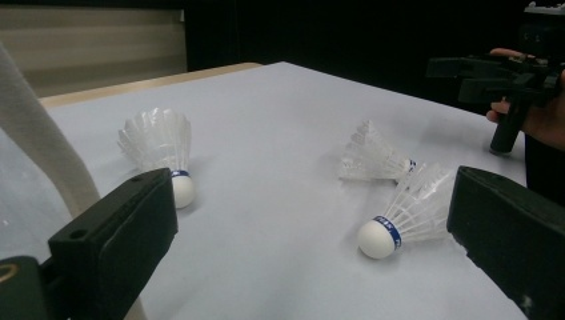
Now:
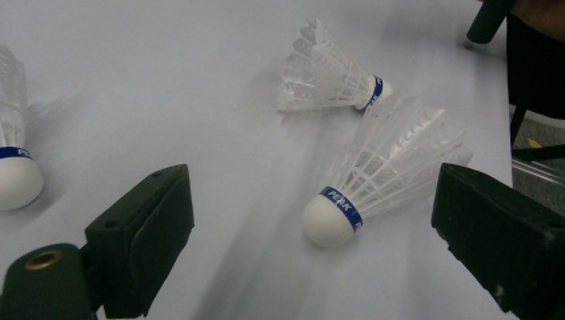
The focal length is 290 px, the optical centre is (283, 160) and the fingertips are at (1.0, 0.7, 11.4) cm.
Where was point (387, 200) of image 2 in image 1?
[418, 227]
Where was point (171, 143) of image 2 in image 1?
[265, 189]
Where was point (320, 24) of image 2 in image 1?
[371, 122]
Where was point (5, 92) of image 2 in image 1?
[181, 139]
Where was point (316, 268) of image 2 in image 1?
[367, 273]
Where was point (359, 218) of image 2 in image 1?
[399, 236]
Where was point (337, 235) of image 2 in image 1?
[383, 246]
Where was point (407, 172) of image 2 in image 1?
[431, 208]
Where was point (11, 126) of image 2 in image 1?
[182, 159]
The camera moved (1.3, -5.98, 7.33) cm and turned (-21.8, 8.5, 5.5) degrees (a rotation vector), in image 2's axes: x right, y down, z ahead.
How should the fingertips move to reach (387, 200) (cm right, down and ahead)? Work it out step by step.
Same point in image 1: (418, 227)
Lens distortion: small
Corrected for the turn = (418, 227) rotated by (21.8, -8.5, -5.5) degrees = (368, 104)
Shift in y = 104 − 200 = -96 px
Pixels from centre = 104 − 160 = -56 px
Depth = (focal length × move down − pixels from centre × move ahead) / shift = (290 × (-5.98) − (-56) × 7.33) / (-96) = (-1734.2 − (-410.48)) / (-96) = -1323.72 / (-96) = 13.8 cm
Right of the camera = (x − centre x) × depth / focal length = (387 − 283) × 13.8 / 290 = 4.9 cm
Down from the camera = (y − centre y) × depth / focal length = (200 − 160) × 13.8 / 290 = 1.9 cm
From the fingertips = (right, down, depth) − fingertips = (4.9, 1.9, 13.8) − (1.0, 0.7, 11.4) = (3.9, 1.2, 2.4) cm
If I closed now, would that point be between the fingertips? no
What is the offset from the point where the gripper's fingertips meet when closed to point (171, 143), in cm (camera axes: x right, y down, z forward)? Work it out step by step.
Same point in image 1: (265, 189)
Lens distortion: small
Corrected for the turn = (265, 189) rotated by (21.8, -8.5, -5.5) degrees = (217, 80)
Shift in y = 80 − 143 = -63 px
Pixels from centre = 80 − 160 = -80 px
Depth = (focal length × move down − pixels from centre × move ahead) / shift = (290 × (-5.98) − (-80) × 7.33) / (-63) = (-1734.2 − (-586.4)) / (-63) = -1147.8 / (-63) = 18.2 cm
Right of the camera = (x − centre x) × depth / focal length = (171 − 283) × 18.2 / 290 = -7.0 cm
Down from the camera = (y − centre y) × depth / focal length = (143 − 160) × 18.2 / 290 = -1.1 cm
From the fingertips = (right, down, depth) − fingertips = (-7.0, -1.1, 18.2) − (1.0, 0.7, 11.4) = (-8.0, -1.8, 6.8) cm
If I closed now, would that point be between the fingertips? no
